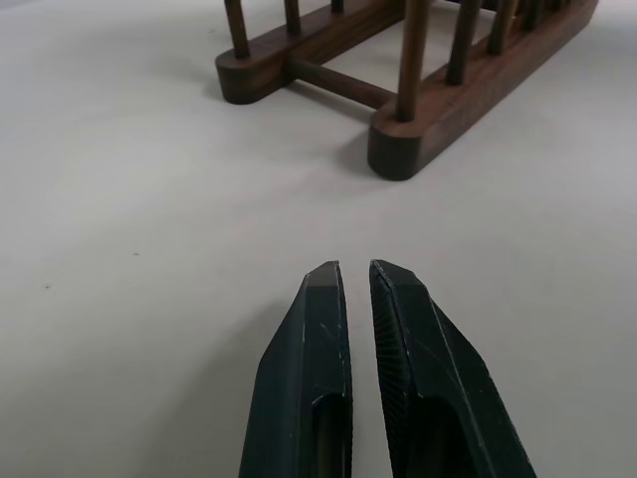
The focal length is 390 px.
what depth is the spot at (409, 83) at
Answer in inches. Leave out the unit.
5.4
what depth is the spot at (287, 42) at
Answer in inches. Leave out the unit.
8.2
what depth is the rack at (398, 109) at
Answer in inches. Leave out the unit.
5.8
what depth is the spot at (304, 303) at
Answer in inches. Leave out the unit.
2.9
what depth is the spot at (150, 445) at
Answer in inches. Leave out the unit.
3.7
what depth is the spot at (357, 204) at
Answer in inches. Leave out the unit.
5.9
